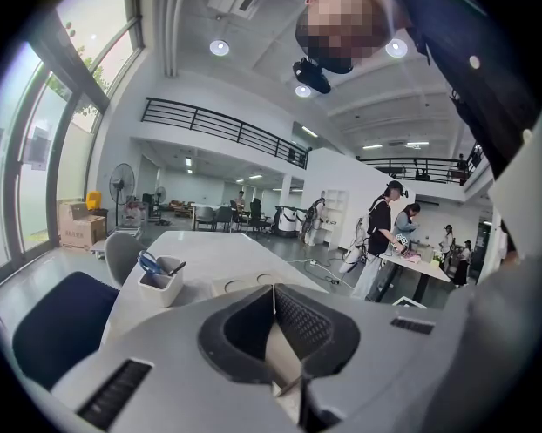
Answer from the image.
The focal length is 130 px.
Q1. Checking: how far is the point at (284, 270) from my camera right now? Answer in a sentence.
A1. The point at (284, 270) is at a depth of 0.61 metres.

Q2. Find the depth of the point at (338, 284). Answer in a sentence.
A2. The point at (338, 284) is at a depth of 1.82 metres.

Q3. Distance of the point at (292, 244) from the lens? Answer in a sentence.
A3. Relative to the camera, the point at (292, 244) sits at a depth of 3.66 metres.

Q4. Need depth of the point at (287, 214) from the camera. Answer in a sentence.
A4. From the viewpoint of this photo, the point at (287, 214) is 4.24 metres away.

Q5. Of the point at (244, 145) and the point at (370, 219), which one is farther from the camera? Answer in a sentence.
A5. Of the point at (370, 219) and the point at (244, 145), the one sitting further away is the point at (244, 145).

Q6. Now find how far the point at (284, 270) is from the point at (244, 145). Answer in a sentence.
A6. The segment joining the point at (244, 145) and the point at (284, 270) has a length of 4.15 metres.

Q7. Checking: how far is the point at (328, 213) from my camera right now? Answer in a sentence.
A7. From where the picture was taken, the point at (328, 213) is about 4.06 metres away.

Q8. How far do you reckon the point at (287, 214) is from the point at (338, 284)? Answer in a sentence.
A8. The point at (287, 214) and the point at (338, 284) sit about 2.72 metres from each other.

